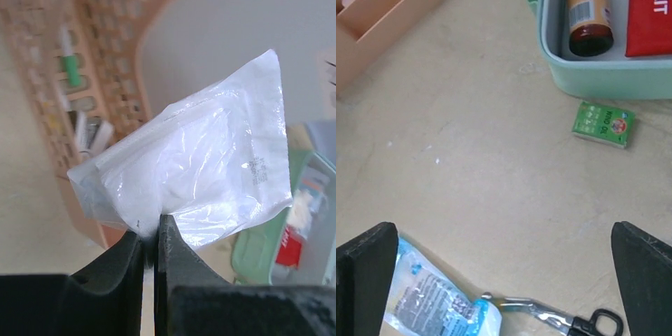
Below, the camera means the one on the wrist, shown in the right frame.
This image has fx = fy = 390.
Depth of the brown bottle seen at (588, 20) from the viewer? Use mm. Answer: about 391 mm
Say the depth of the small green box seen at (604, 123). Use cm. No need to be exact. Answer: about 40 cm
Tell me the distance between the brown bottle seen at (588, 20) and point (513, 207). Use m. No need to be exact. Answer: about 0.21 m
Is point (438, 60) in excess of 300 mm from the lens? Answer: yes
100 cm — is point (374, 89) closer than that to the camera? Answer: yes
